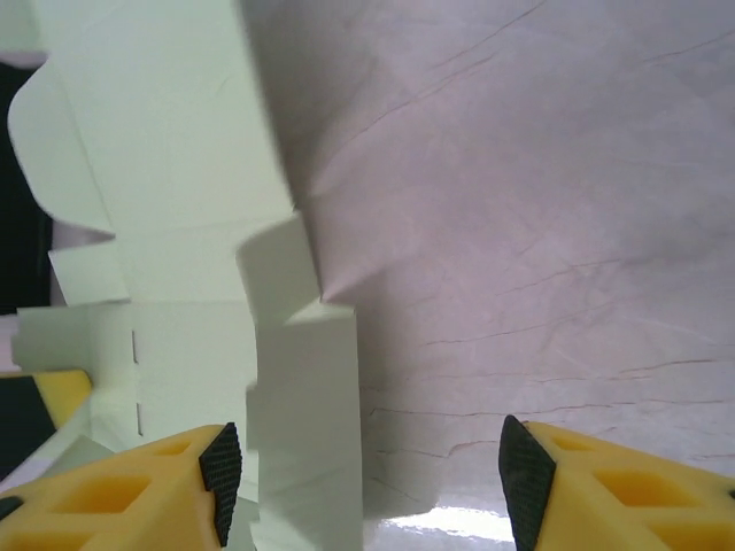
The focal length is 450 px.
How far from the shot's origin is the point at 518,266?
0.150 meters

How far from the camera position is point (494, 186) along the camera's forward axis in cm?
15.3

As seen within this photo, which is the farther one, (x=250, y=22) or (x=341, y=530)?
(x=250, y=22)

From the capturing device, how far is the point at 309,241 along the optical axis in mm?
198

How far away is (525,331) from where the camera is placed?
150 mm

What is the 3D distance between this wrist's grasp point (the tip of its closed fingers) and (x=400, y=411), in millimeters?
87

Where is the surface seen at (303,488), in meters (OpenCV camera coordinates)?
(-0.022, 0.079, 0.168)

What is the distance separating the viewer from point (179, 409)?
0.252 meters

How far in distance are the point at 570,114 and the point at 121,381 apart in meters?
0.284

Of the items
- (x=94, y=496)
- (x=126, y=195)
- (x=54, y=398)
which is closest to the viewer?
(x=94, y=496)

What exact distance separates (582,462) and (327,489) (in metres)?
0.122

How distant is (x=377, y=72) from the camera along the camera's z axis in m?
0.176

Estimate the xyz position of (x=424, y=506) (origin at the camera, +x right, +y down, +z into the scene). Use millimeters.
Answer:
(24, 88, 173)

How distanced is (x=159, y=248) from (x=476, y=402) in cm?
18.0

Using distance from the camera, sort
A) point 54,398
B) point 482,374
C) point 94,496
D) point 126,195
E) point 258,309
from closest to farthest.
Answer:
point 94,496, point 482,374, point 258,309, point 126,195, point 54,398

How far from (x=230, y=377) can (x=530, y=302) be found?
151mm

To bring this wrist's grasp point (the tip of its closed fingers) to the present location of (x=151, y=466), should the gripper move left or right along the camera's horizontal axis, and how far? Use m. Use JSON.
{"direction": "left", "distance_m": 0.035}

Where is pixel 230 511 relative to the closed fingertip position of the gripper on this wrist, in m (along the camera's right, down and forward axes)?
(-0.028, 0.012, -0.003)

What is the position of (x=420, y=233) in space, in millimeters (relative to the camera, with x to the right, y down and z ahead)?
(22, -16, 169)

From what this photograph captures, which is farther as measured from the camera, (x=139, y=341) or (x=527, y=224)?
(x=139, y=341)

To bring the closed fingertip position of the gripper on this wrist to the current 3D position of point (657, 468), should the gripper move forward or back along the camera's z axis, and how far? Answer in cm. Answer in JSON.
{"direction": "back", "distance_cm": 2.4}

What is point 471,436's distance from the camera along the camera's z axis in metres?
0.161

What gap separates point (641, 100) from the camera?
129 millimetres

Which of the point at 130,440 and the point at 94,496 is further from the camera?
the point at 130,440

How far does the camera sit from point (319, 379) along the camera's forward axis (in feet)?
0.573

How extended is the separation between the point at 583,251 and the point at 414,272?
0.193 ft

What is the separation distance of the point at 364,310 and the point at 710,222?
0.116 metres
